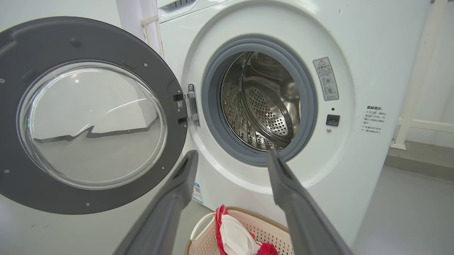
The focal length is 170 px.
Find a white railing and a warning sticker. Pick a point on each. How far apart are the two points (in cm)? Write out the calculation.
White railing: pixel (407, 122), depth ≈ 83.9 cm
Warning sticker: pixel (322, 64), depth ≈ 31.5 cm
Difference across the image ≈ 75.1 cm
Depth difference = 83.9 - 31.5 = 52.4 cm
Total distance = √(difference across the image² + depth difference²) = √(75.1² + 52.4²) = 91.6 cm
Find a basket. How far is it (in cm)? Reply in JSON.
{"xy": [270, 232], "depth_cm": 49.2}
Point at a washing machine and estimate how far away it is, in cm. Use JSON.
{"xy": [279, 79], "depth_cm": 69.4}
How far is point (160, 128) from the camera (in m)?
0.479
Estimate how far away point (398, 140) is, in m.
0.880
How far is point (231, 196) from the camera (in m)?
0.579
